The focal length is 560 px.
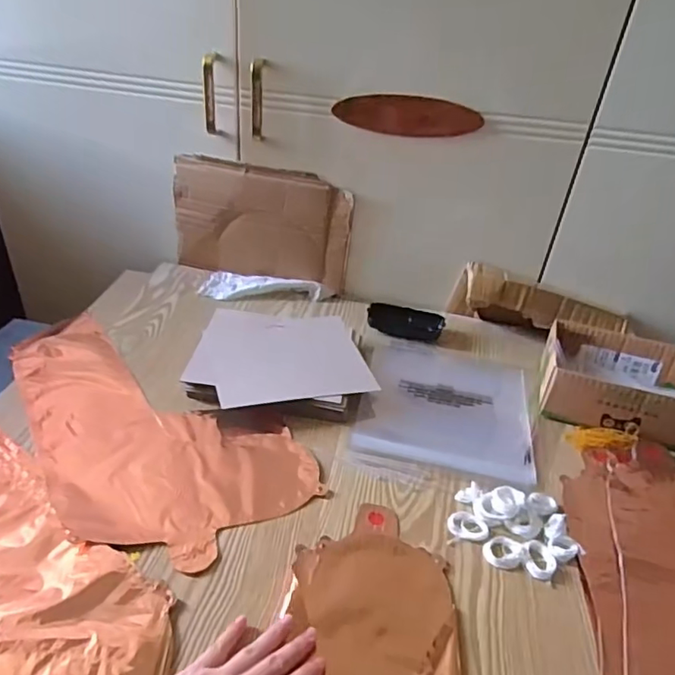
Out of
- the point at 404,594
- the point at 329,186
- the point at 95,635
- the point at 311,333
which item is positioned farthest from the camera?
the point at 329,186

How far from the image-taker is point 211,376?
0.655m

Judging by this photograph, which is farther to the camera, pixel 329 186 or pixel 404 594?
pixel 329 186

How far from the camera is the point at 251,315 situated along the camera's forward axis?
30.99 inches

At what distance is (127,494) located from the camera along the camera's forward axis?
1.760ft

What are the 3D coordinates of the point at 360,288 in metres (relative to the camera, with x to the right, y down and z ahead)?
(0.036, -0.077, 0.914)

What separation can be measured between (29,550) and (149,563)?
0.106 metres

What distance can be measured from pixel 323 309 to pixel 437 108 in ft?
1.050

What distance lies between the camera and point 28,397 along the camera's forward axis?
25.32 inches

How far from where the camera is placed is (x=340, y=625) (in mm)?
446

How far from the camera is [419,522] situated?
545 millimetres

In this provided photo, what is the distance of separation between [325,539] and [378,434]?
0.168m

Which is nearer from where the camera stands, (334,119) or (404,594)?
(404,594)

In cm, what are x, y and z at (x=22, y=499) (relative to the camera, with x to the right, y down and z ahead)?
(-30.5, 15.7, 51.7)

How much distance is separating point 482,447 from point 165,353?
16.63 inches

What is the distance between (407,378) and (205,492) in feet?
1.043

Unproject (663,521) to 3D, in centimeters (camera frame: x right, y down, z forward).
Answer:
(32.7, 18.6, 57.1)

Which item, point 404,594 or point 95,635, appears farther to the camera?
point 404,594

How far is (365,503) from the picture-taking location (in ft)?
1.839

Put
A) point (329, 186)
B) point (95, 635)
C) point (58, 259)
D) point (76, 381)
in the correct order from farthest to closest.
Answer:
point (58, 259)
point (329, 186)
point (76, 381)
point (95, 635)

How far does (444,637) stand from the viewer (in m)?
0.443

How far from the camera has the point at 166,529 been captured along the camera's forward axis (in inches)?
19.96

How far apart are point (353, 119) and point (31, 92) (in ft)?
2.252
